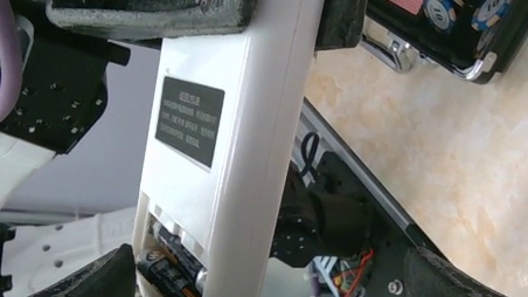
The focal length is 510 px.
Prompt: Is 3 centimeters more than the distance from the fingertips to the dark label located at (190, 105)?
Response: No.

